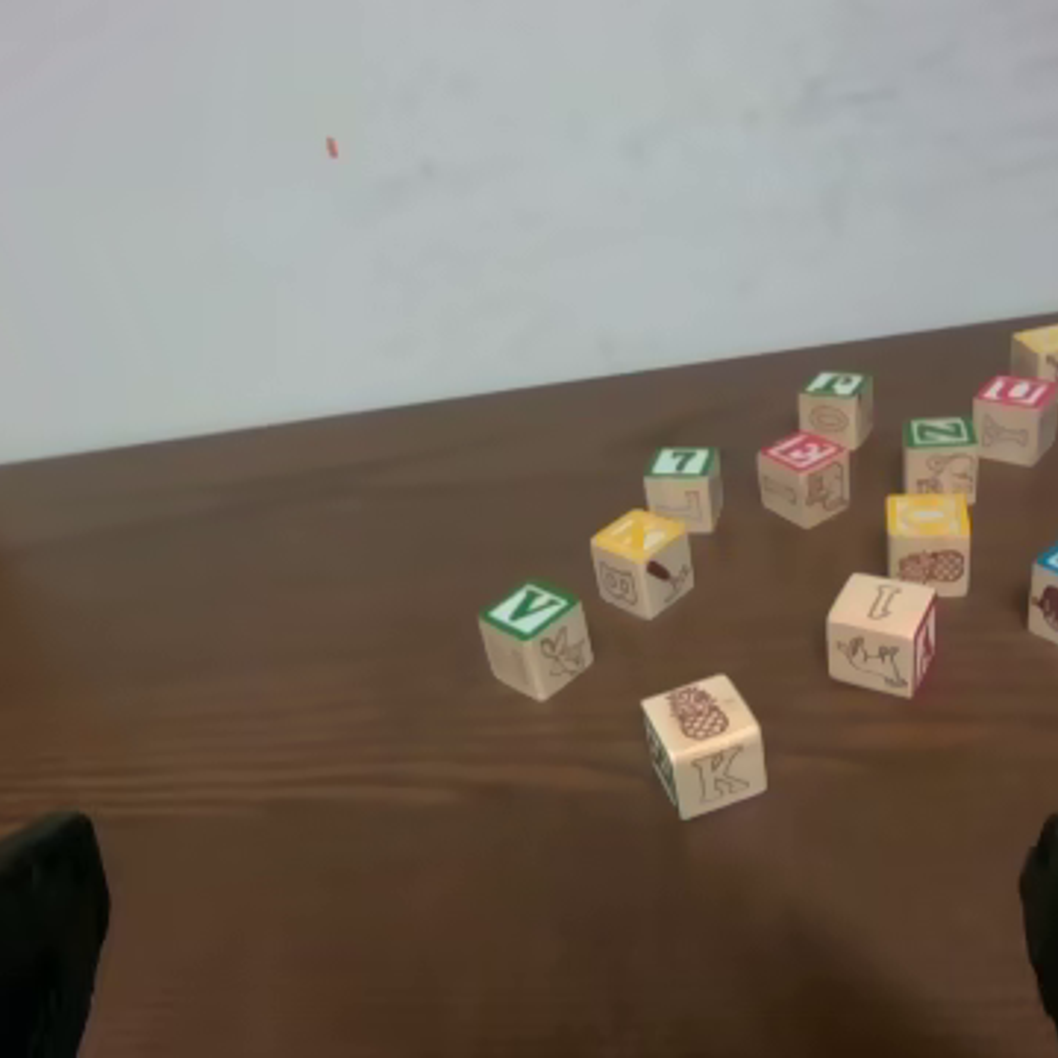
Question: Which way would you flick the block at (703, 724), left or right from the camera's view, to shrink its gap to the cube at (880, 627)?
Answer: right

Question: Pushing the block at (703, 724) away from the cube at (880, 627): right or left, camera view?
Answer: left

